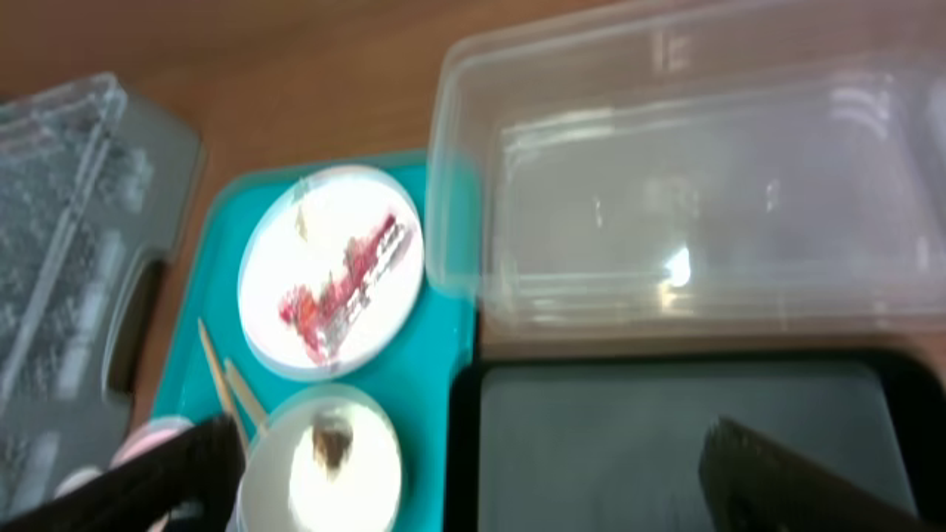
For the fingers to line up with the white plate near column 352, row 194, the hand should shift 113 millimetres to the left.
Projected onto the approach axis, the distance from the fingertips to the black tray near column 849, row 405 comes to 150 millimetres.
The lateral move that lines the hand up with the black tray is 223 millimetres to the right.
Moving straight along its axis, the tool tip reaches the level of the white plate near column 352, row 194 after 369 millimetres.
